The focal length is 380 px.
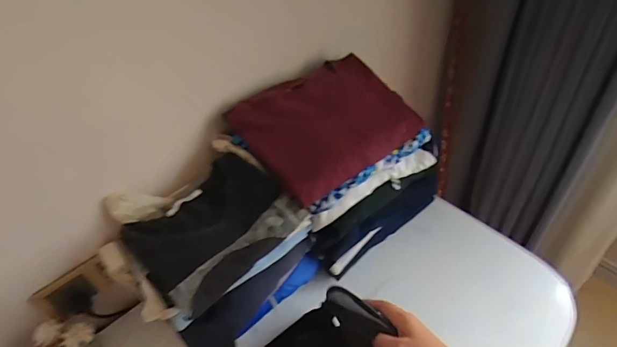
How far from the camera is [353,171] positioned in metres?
0.59

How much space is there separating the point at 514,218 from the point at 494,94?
0.34m

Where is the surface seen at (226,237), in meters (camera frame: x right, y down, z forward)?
(-0.118, 0.092, 0.553)

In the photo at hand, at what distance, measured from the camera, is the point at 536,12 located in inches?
29.64

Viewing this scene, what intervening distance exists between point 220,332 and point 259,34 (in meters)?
0.43

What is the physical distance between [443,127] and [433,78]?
6.72 inches

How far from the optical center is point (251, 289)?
59.2cm

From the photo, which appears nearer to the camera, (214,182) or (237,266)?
(237,266)

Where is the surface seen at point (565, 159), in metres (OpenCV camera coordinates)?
(0.571, -0.032, 0.853)

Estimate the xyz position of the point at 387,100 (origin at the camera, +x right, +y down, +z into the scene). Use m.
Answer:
(0.135, -0.126, 0.658)

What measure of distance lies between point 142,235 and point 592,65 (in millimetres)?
832

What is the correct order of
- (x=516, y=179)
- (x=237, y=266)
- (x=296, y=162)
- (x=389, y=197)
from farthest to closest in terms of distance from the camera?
(x=516, y=179) > (x=389, y=197) > (x=296, y=162) > (x=237, y=266)

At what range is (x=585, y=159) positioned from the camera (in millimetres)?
816

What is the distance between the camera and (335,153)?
599mm

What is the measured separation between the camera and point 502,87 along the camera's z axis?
88.7cm

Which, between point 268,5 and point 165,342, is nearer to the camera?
point 268,5

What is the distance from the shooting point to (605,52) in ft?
2.24

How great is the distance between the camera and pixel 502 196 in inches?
40.79

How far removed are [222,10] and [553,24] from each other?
627mm

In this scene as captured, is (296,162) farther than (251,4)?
Yes

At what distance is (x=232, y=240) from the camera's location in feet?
1.80

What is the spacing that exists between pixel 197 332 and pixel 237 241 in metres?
0.15

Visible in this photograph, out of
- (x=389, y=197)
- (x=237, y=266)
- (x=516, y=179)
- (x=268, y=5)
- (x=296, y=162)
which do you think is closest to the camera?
(x=268, y=5)
